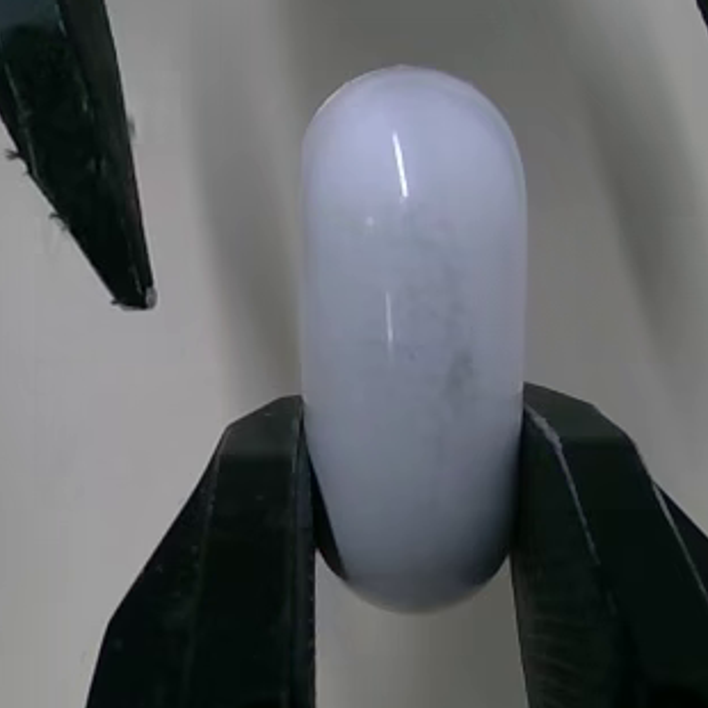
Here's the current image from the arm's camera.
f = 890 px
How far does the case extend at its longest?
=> 4.9 centimetres
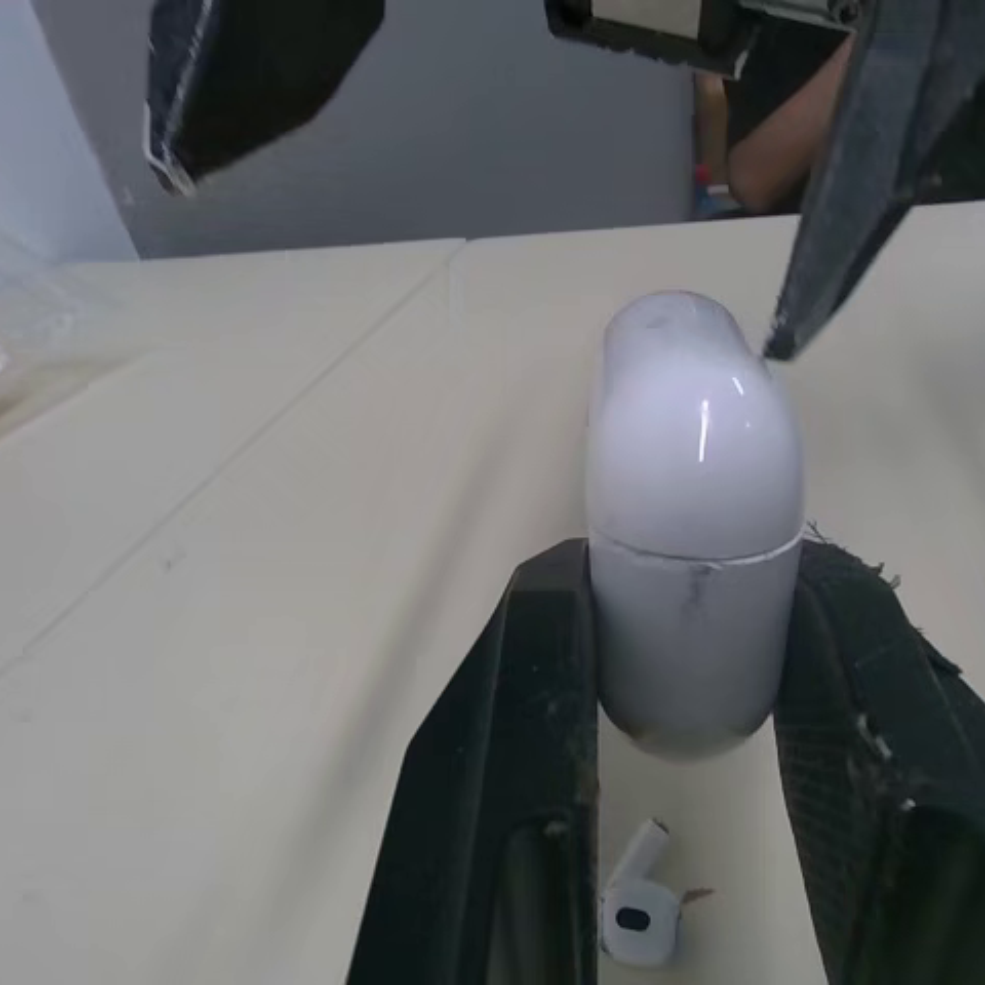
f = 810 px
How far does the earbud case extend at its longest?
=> 4.8 centimetres
